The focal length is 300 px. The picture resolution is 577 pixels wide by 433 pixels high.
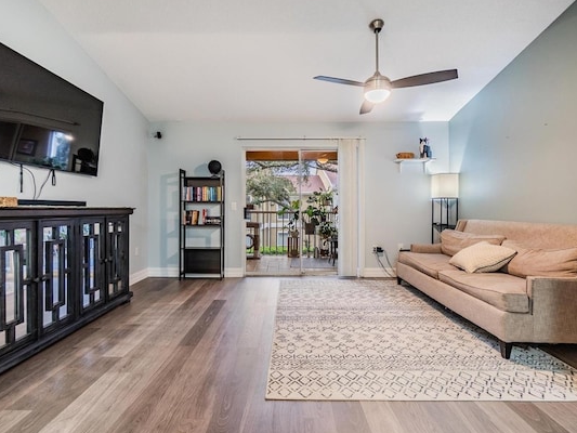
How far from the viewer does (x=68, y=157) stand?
2909 mm

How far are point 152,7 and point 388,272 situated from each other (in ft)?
14.9

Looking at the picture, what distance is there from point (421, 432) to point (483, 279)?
5.12 feet

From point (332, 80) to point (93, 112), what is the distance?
8.45 feet

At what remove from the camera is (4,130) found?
7.32 ft

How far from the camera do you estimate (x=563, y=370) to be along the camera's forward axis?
74.7 inches

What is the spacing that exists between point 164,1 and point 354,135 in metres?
3.14

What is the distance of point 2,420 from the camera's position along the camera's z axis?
1.43 m

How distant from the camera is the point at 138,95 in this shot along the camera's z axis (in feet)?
13.7

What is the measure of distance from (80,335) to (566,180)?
4439 mm

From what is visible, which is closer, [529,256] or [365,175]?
[529,256]

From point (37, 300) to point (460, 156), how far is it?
205 inches

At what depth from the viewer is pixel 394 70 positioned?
3565mm

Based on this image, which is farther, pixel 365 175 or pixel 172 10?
pixel 365 175

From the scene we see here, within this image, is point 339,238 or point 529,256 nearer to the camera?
point 529,256

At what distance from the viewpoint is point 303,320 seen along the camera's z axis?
9.21 feet

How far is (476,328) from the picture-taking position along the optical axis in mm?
2593

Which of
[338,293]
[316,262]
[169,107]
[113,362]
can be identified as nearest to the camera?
[113,362]

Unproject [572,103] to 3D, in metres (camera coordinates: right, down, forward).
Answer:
(2.51, -1.00, 2.63)

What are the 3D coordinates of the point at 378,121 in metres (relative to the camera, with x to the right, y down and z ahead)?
(1.46, -1.54, 4.84)

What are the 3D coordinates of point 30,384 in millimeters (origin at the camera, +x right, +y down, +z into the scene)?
(-1503, 982, 1729)

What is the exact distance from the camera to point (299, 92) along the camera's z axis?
4063 mm

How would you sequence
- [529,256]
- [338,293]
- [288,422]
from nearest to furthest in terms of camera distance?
[288,422], [529,256], [338,293]
